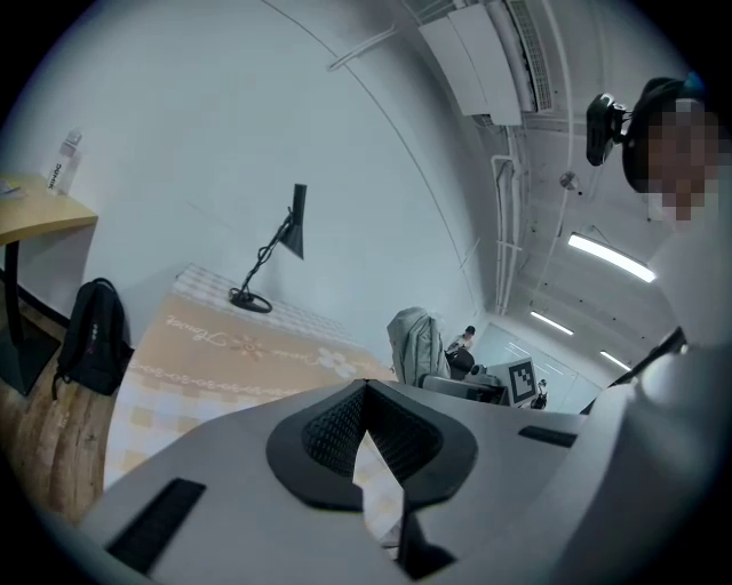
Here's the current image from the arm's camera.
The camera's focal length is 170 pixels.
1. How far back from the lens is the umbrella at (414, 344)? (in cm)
21.7 centimetres
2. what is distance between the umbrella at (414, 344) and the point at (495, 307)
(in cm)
494.7 centimetres
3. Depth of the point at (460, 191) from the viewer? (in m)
1.640 metres
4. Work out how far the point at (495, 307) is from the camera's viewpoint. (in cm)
386.1 centimetres
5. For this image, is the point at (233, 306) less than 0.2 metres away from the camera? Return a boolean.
false
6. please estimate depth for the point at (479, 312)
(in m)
3.753 metres
